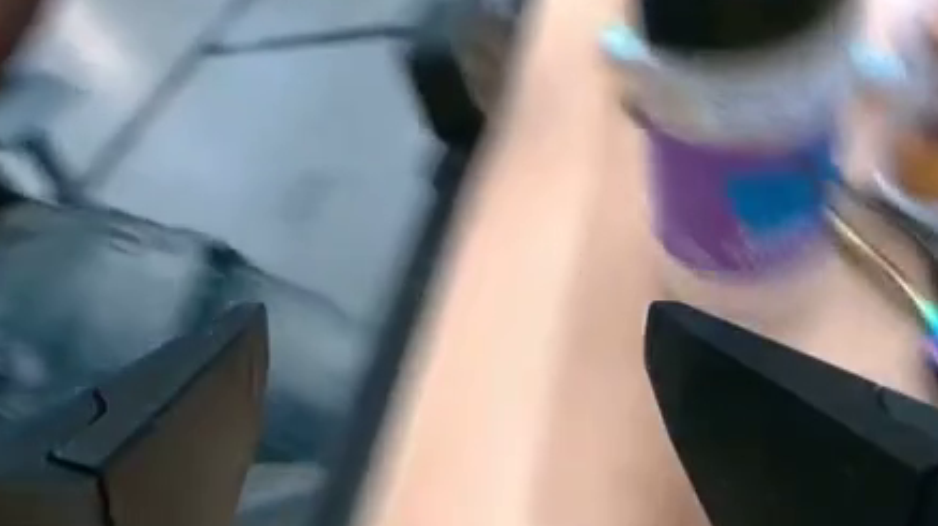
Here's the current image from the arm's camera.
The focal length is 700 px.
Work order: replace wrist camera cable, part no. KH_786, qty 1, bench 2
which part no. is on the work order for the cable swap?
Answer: Part no. KH_786
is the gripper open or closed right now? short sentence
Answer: The gripper is open.
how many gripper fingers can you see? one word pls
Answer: Two
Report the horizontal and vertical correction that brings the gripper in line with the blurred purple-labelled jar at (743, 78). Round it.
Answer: Right: 6 cm and up: 3 cm.
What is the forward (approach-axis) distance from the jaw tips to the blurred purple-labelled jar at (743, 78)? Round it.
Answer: 5 cm.
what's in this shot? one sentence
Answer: A blurry view past two dark gripper fingers, showing a light wood-coloured surface with a purple and white container on it and a grey floor off to the left.
